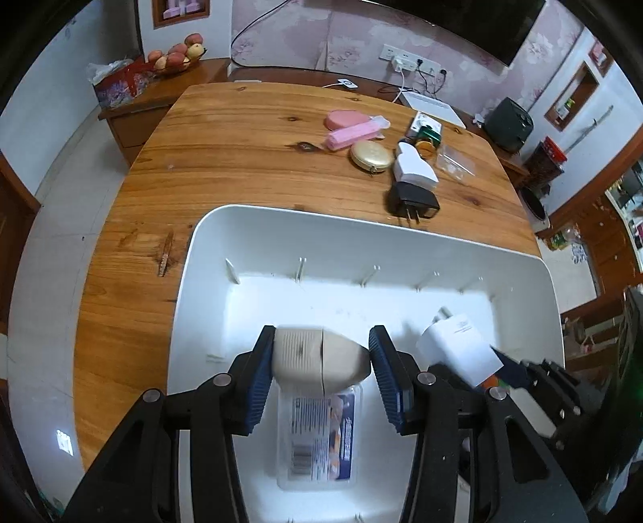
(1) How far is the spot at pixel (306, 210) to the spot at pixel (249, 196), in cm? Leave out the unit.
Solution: 6.1
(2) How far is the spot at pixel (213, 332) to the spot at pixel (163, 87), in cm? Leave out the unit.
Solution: 99.3
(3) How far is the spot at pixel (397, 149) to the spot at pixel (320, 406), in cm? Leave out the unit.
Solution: 32.3
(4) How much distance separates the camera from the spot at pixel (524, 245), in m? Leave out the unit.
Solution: 0.312
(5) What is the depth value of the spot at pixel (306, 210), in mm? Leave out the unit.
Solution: 248
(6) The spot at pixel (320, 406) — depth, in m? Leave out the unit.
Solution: 0.147
